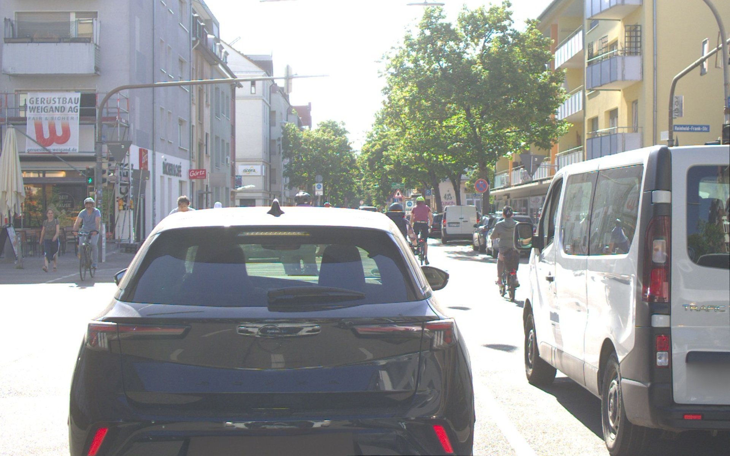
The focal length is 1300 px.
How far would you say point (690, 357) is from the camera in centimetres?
725

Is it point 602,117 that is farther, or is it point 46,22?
point 602,117

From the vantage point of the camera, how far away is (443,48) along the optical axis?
55068 millimetres

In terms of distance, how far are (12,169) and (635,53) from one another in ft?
73.0

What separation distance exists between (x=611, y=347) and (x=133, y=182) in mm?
39666

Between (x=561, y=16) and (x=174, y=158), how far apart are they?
2554 centimetres

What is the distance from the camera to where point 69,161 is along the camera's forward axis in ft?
154

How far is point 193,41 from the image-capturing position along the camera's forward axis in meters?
59.9

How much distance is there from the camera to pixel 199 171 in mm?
61687

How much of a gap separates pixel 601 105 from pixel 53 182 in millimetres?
25168

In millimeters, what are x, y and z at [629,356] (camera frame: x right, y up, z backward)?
(1711, -849, -8364)

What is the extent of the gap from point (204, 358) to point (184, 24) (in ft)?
175

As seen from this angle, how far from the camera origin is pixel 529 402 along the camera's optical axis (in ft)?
34.3

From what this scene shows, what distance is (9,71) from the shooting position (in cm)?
4676

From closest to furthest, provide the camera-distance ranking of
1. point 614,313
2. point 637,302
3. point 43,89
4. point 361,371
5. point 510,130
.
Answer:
point 361,371, point 637,302, point 614,313, point 43,89, point 510,130

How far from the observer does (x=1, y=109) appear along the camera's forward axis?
154 feet

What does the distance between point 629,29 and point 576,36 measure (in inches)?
636

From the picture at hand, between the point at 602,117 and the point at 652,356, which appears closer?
the point at 652,356

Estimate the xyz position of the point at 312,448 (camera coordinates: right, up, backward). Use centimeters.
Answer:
(-20, -91, -533)

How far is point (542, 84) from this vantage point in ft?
176

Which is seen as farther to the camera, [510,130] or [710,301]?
[510,130]

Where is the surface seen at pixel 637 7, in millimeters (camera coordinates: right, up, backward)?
(10170, 7938, -48109)

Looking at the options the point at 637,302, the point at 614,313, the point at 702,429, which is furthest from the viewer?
the point at 614,313
